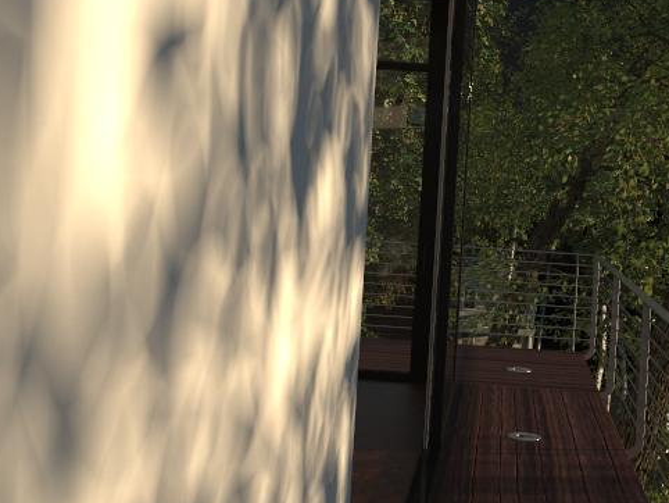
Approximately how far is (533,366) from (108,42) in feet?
28.4

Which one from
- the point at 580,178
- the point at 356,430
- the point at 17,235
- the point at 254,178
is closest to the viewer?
the point at 17,235

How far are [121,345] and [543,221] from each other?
57.9ft

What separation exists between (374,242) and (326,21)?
7.30 m

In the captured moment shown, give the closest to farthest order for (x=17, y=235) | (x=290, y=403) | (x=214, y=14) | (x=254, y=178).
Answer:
(x=17, y=235)
(x=214, y=14)
(x=254, y=178)
(x=290, y=403)

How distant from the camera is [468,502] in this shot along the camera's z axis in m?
5.10

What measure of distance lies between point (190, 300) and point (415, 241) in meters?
7.50

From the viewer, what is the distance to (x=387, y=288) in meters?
7.89

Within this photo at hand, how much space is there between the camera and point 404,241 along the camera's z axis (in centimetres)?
786

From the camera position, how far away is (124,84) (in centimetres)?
29

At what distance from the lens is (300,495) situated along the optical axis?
617 mm

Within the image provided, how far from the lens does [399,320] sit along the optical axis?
7.90m

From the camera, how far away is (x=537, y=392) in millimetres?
7705

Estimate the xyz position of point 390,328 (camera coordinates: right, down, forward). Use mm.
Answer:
(360, 489, 7907)

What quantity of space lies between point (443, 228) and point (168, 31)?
18.7ft

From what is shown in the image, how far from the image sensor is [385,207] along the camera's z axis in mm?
7863

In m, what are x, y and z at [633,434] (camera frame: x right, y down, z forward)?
(2.49, 1.52, 10.23)

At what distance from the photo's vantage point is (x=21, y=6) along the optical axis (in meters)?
0.23

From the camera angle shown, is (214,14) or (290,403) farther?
(290,403)

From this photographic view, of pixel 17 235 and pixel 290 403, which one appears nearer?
pixel 17 235

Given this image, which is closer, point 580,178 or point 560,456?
point 560,456

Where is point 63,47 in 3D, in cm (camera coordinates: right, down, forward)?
(-5, -4, 25)

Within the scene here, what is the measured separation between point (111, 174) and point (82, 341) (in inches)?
1.5
